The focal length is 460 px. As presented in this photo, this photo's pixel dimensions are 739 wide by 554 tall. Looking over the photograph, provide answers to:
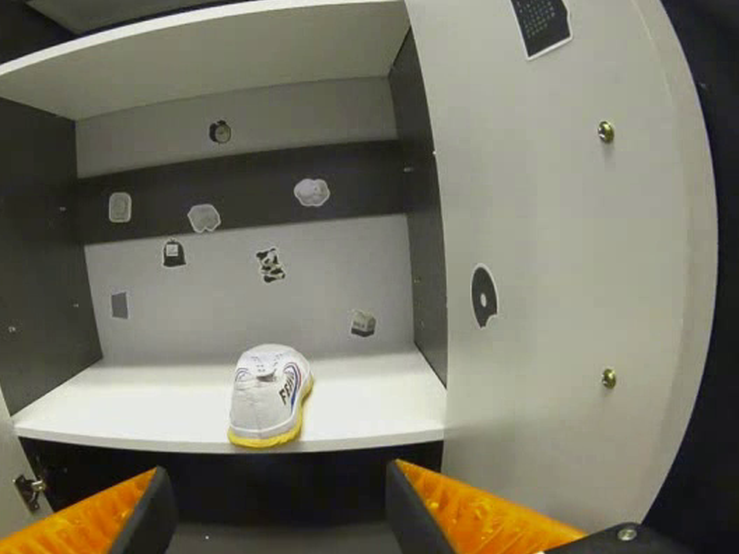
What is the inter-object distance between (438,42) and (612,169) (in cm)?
21.5

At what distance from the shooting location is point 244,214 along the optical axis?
2.063 feet

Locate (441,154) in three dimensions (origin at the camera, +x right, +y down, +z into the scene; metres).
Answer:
(0.062, -0.111, 0.349)

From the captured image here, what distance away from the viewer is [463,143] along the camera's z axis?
292 millimetres

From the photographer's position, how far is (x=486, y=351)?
0.974ft

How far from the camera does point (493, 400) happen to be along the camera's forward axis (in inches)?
11.18

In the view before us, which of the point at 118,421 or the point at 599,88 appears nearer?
the point at 599,88

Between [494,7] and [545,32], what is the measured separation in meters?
0.053

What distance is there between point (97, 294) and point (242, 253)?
25.7 centimetres

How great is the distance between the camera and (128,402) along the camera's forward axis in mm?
461

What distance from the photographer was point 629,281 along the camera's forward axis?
0.141 m

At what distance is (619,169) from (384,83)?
573 millimetres

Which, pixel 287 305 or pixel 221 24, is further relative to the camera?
pixel 287 305

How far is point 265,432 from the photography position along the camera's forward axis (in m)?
0.371

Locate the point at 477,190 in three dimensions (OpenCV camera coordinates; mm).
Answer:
(74, -63, 285)

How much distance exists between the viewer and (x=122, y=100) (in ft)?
1.749

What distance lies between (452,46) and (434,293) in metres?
0.325

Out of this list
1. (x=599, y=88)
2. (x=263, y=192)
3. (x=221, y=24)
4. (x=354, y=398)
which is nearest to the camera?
(x=599, y=88)

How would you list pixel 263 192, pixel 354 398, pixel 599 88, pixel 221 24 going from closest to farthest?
pixel 599 88
pixel 221 24
pixel 354 398
pixel 263 192

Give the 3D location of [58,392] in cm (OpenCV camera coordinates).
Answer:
(-40.4, 18.4, 46.7)

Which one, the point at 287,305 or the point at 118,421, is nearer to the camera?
the point at 118,421

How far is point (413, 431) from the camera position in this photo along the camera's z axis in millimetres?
404

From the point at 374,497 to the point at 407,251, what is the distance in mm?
409
